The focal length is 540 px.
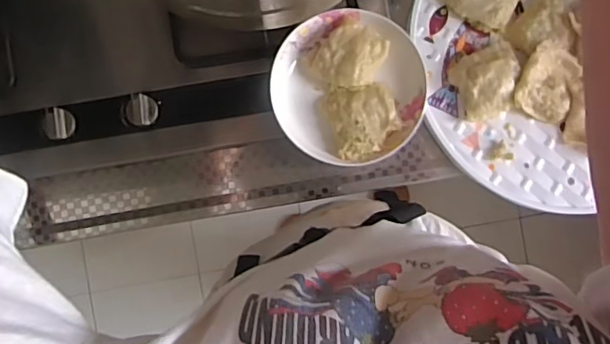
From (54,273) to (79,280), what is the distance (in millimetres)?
68

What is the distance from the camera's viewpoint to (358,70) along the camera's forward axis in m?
0.631

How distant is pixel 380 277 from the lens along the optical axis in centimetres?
35.3

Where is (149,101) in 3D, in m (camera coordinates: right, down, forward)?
(-0.187, -0.085, 0.651)

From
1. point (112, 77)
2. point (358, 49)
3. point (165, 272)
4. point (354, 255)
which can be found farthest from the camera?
point (165, 272)

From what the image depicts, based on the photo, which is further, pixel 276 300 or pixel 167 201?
pixel 167 201

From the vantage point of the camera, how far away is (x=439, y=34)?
0.667 meters

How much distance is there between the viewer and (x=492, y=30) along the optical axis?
66.7 centimetres

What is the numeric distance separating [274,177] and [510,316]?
673 millimetres

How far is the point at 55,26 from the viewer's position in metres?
0.740

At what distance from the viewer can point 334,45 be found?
2.075 feet

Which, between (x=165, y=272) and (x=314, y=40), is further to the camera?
(x=165, y=272)

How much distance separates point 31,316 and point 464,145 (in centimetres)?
53.9

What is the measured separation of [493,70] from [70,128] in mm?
515

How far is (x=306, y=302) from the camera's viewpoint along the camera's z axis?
30.9 centimetres

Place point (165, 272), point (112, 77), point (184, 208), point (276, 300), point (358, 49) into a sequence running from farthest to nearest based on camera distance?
1. point (165, 272)
2. point (184, 208)
3. point (112, 77)
4. point (358, 49)
5. point (276, 300)

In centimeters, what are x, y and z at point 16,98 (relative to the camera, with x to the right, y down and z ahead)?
(-35.6, -9.1, 67.0)

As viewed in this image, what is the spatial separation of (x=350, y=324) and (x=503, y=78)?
446 mm

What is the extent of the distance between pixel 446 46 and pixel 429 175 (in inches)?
13.03

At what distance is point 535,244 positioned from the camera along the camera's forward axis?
1501 mm

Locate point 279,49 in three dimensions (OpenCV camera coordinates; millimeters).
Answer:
(-31, -146, 642)

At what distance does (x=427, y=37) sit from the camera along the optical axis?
669mm

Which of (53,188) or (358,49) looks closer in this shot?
(358,49)
